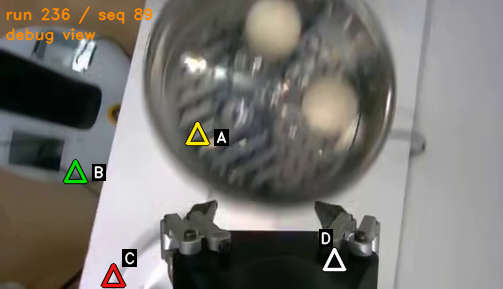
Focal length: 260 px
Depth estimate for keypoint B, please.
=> Close to 934 millimetres.
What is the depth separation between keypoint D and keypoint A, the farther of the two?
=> Just about 199 millimetres.
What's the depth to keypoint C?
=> 450 millimetres, roughly.
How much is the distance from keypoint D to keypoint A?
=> Around 245 millimetres, point to point.
